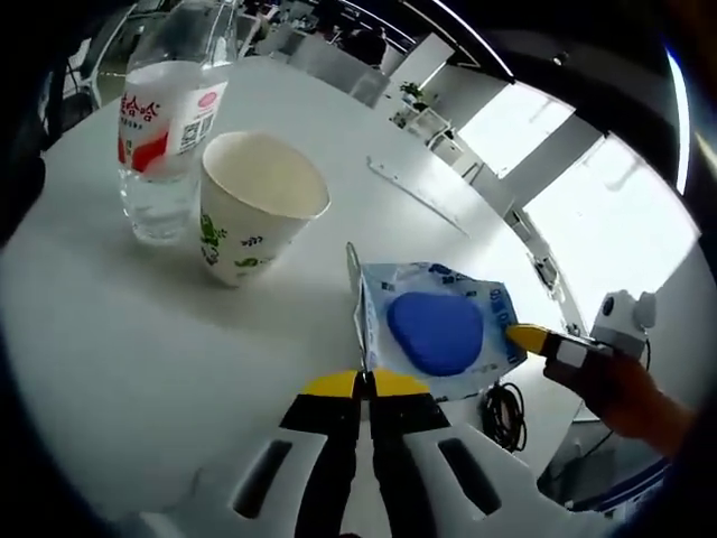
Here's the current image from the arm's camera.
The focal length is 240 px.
1. between pixel (541, 182) and pixel (318, 358) which is further from camera
Pixel (541, 182)
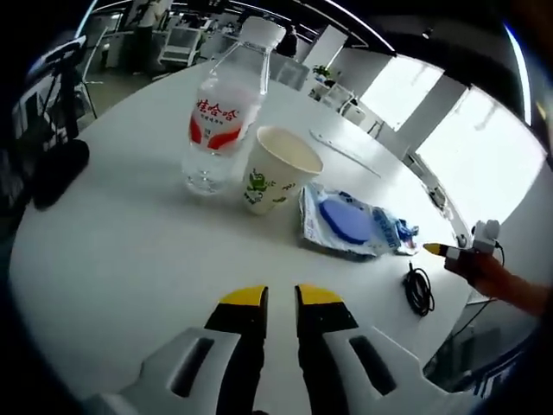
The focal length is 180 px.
2. between pixel (378, 287) and pixel (179, 73) which is further from camera
Pixel (179, 73)
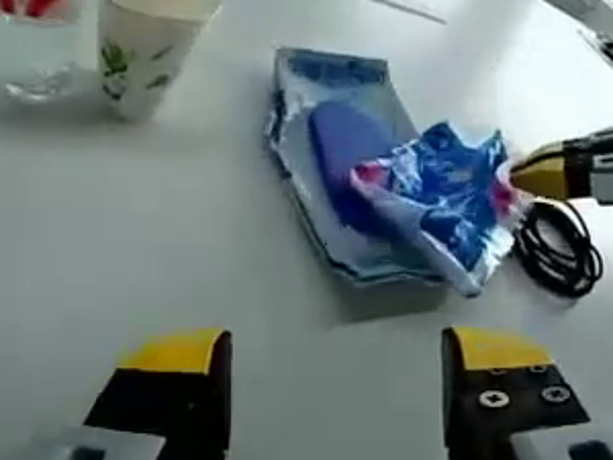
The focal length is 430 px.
3. between pixel (499, 117) and pixel (405, 346) which is further from camera
Pixel (499, 117)
